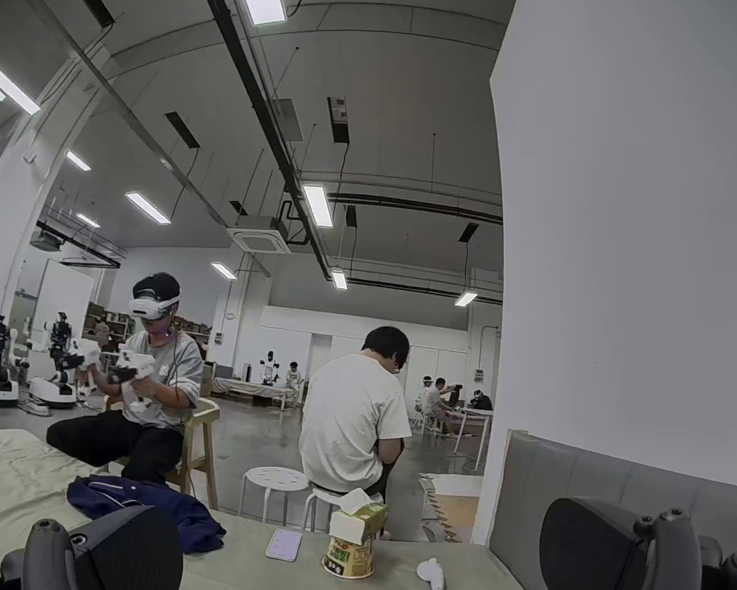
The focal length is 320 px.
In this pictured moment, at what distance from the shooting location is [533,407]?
97.3cm

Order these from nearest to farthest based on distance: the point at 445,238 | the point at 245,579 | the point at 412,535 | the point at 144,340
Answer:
the point at 245,579, the point at 144,340, the point at 412,535, the point at 445,238

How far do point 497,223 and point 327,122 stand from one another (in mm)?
3457

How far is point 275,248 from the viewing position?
6.153 meters

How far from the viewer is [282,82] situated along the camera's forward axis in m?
4.442

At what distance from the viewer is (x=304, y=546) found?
644 mm

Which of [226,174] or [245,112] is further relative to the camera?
[226,174]

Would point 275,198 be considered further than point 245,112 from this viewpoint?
Yes

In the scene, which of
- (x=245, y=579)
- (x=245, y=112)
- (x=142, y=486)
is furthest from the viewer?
(x=245, y=112)

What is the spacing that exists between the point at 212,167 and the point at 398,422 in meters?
7.561

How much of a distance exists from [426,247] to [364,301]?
7.992 feet

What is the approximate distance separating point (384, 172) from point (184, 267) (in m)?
6.750

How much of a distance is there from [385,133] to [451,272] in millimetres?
5788

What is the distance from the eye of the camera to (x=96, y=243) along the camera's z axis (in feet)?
27.802

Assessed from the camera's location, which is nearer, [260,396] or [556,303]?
[556,303]

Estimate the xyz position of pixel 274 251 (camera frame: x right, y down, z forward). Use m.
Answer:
(-1.881, -0.911, 6.256)

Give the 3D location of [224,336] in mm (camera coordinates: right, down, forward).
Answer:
(-4124, 1082, 8478)

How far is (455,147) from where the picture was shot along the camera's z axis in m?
5.536

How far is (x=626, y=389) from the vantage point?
55.3 centimetres

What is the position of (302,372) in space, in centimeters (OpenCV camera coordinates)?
(-179.7, 207.6, 831.9)

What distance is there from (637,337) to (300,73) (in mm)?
5456

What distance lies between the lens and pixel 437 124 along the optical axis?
509.3 centimetres

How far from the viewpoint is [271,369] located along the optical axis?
820.8cm
